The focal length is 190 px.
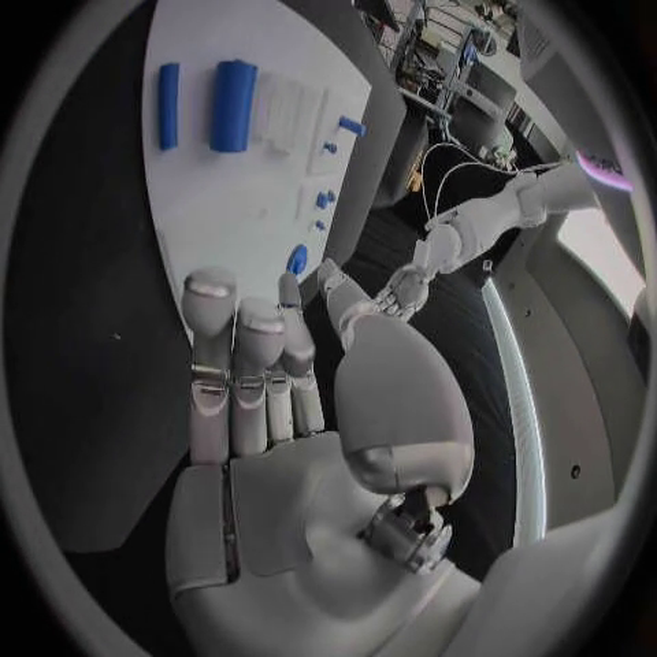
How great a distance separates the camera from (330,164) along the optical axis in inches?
11.61

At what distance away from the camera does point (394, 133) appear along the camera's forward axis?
49.0 centimetres

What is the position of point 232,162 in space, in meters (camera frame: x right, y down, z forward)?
(-0.091, -0.132, 0.141)

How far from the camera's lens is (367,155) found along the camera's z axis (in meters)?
0.418

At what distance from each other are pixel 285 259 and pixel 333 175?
17.2 centimetres

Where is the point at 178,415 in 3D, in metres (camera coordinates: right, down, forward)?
(-0.245, 0.118, 0.238)

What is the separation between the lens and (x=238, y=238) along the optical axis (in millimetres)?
202

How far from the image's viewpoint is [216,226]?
0.541ft

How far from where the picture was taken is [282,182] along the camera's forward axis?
218 millimetres

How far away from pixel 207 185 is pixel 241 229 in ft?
0.221

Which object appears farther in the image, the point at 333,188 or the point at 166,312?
the point at 333,188

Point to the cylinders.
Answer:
[234, 104]

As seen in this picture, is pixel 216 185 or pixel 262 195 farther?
pixel 262 195

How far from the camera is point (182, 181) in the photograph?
0.362ft

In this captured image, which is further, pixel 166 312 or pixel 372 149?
pixel 372 149

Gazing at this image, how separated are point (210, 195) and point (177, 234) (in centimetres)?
4.4

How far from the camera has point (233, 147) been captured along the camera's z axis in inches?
4.32

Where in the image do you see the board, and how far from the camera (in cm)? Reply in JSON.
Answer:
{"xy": [234, 205], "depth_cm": 17.2}

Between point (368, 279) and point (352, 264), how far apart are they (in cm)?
17.1
